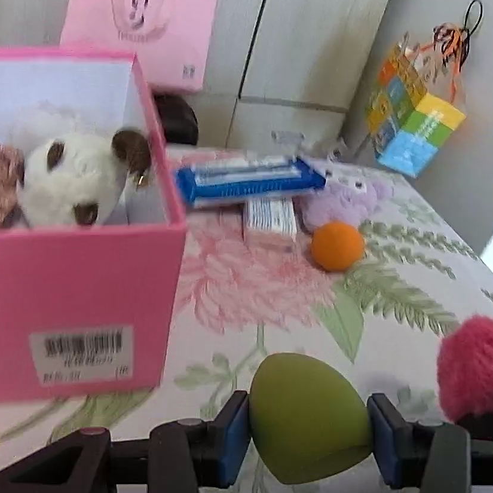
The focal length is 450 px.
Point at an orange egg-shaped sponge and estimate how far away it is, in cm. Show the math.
Position in the image: (335, 244)
Endpoints: (315, 261), (357, 230)
Size in the image = sqrt((357 - 315)**2 + (261 - 230)**2) = 52 px
Actual size ~ 4.3 cm
Depth = focal length * actual size / size in the image = 450 * 4.3 / 52 = 37.2 cm
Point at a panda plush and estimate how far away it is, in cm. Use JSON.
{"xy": [73, 177], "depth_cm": 24.7}
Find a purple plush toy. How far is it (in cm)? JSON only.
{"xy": [352, 195], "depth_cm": 41.3}
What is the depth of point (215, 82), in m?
1.010
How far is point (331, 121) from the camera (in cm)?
124.4
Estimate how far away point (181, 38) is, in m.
0.775
